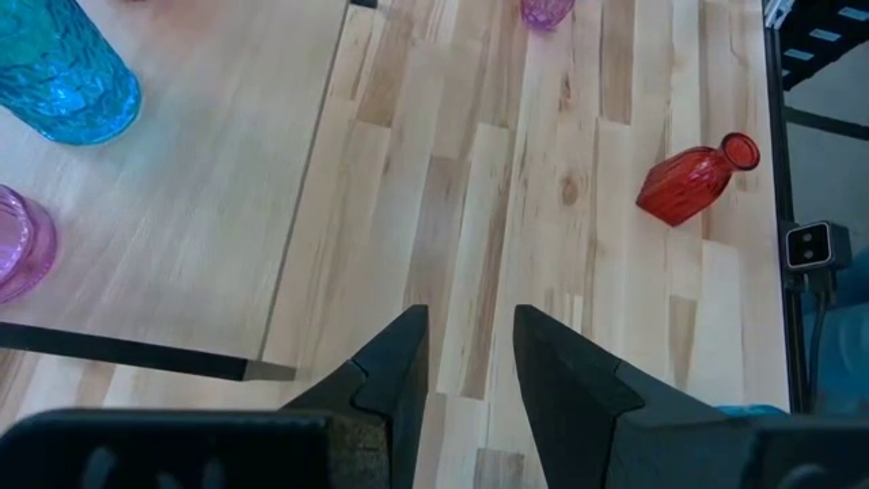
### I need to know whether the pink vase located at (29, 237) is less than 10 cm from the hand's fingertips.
No

